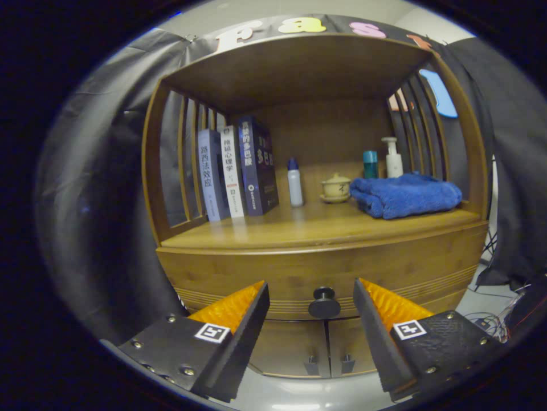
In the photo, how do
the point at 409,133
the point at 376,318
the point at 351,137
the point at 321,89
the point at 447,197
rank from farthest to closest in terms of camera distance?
the point at 351,137
the point at 321,89
the point at 409,133
the point at 447,197
the point at 376,318

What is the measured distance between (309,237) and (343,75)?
0.453 metres

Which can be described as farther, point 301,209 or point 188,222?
point 301,209

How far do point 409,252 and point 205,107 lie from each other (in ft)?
1.947

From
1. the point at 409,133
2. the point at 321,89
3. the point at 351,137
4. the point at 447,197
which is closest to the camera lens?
the point at 447,197

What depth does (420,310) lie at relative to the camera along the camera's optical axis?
0.207 feet

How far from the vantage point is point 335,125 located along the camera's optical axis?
19.96 inches

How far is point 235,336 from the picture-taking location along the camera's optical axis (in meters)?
0.067

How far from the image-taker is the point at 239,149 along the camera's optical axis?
434mm

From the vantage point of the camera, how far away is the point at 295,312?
22.9 cm

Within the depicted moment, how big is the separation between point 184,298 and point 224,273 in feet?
0.474

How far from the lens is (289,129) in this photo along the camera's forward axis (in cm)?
53.9

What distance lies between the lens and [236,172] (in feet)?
1.411

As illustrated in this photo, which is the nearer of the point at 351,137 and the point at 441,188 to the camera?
the point at 441,188

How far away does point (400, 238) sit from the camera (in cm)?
18.2

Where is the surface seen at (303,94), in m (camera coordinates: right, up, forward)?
(0.070, 0.383, 0.462)

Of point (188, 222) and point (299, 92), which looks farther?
point (299, 92)

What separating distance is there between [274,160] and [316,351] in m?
0.579

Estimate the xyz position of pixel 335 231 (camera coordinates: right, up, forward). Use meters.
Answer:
(0.080, -0.039, 0.232)

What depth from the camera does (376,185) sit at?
0.274m

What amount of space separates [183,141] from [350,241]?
403mm

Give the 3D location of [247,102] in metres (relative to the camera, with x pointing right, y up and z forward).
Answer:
(-0.099, 0.359, 0.489)
